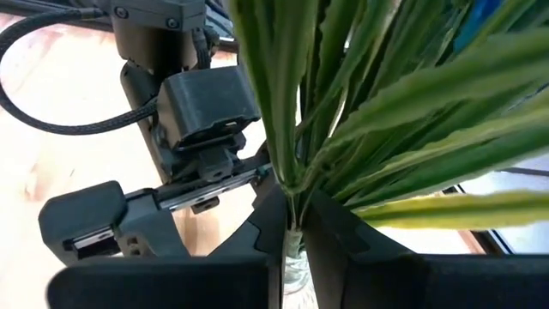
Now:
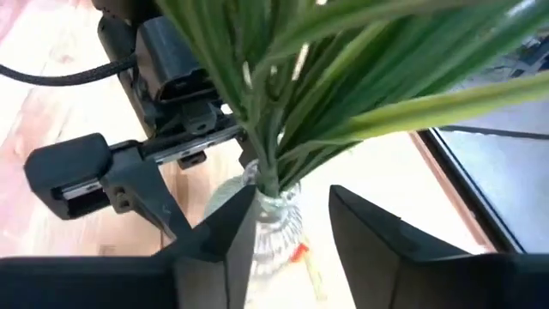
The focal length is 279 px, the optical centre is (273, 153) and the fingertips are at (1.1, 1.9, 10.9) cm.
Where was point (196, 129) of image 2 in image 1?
[211, 176]
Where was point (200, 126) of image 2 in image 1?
[216, 174]
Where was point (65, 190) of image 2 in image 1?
[76, 239]
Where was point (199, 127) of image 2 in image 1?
[215, 174]
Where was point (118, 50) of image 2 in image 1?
[138, 95]
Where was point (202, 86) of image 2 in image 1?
[220, 133]
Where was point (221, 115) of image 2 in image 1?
[237, 161]
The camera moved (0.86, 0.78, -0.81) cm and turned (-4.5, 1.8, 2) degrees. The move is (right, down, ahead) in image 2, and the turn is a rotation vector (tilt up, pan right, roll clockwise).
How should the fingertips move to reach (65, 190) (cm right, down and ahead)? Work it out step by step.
Same point in image 1: (76, 239)
Lens distortion: too large to triangulate
Estimated depth ≈ 15.1 cm
Right of the camera = (x - centre x) * depth / focal length = (65 - 273) * 15.1 / 279 = -11.3 cm
Down from the camera = (y - centre y) * depth / focal length = (190 - 153) * 15.1 / 279 = 2.0 cm
From the fingertips = (right, down, depth) - fingertips = (-11.3, 2.0, 15.1) - (1.1, 1.9, 10.9) = (-12.4, 0.1, 4.2) cm
Is that point where the fingertips would close? no
